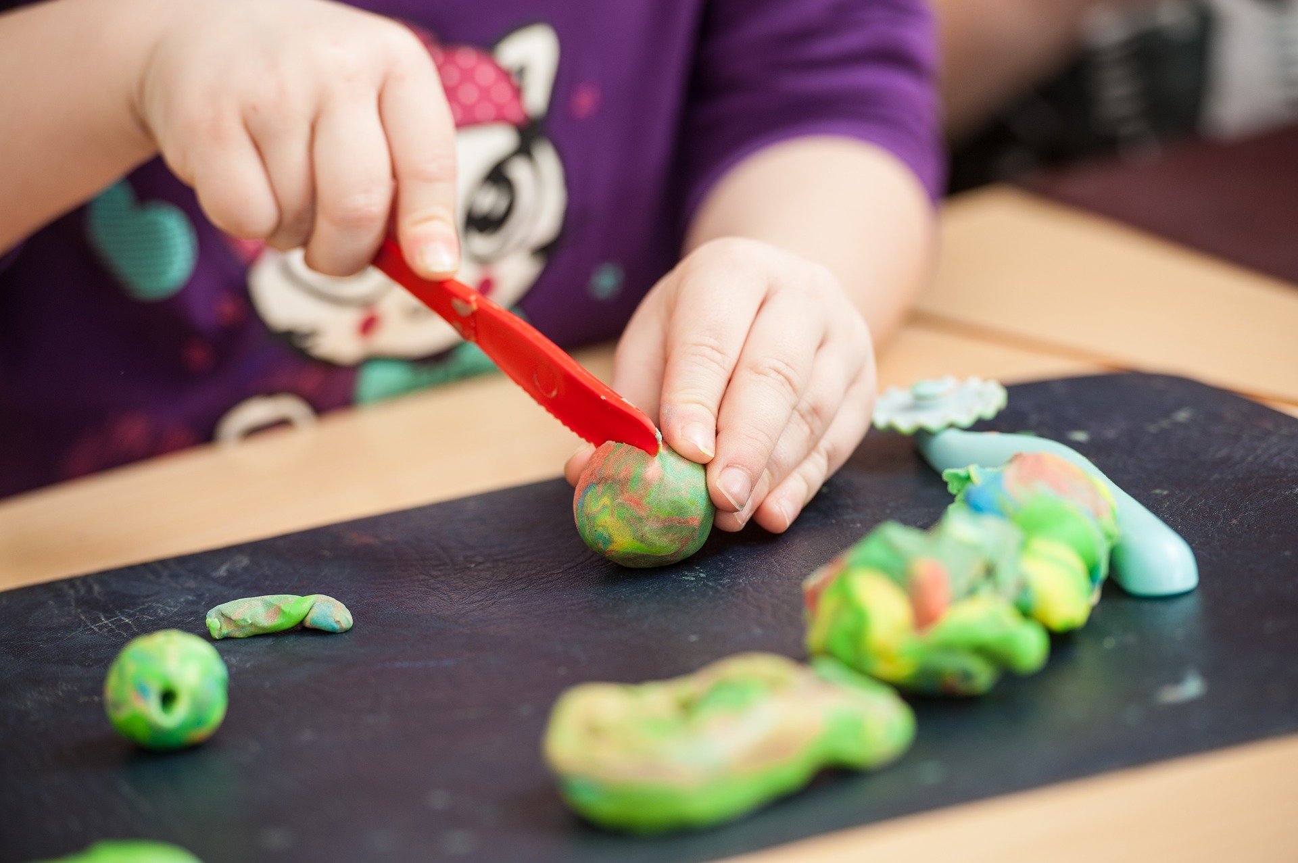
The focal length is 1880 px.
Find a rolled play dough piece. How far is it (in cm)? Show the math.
Pixel: (276, 615)
Edge pixels: (207, 620), (349, 611)
Apparent size = sqrt((349 - 207)**2 + (620 - 611)**2) = 142 px
True size ~ 3.1 cm
Depth = focal length * true size / apparent size = 1880 * 3.1 / 142 = 41.0 cm
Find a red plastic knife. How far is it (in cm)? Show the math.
Pixel: (530, 358)
Edge pixels: (379, 249), (657, 452)
Apparent size = sqrt((657 - 379)**2 + (452 - 249)**2) = 344 px
True size ~ 7.7 cm
Depth = focal length * true size / apparent size = 1880 * 7.7 / 344 = 42.1 cm
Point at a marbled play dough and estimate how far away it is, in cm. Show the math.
Pixel: (718, 738)
Edge pixels: (549, 765), (910, 710)
Apparent size = sqrt((910 - 549)**2 + (765 - 710)**2) = 365 px
True size ~ 6.2 cm
Depth = focal length * true size / apparent size = 1880 * 6.2 / 365 = 31.9 cm
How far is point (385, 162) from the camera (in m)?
0.43
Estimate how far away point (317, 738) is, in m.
0.36
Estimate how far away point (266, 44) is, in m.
0.44
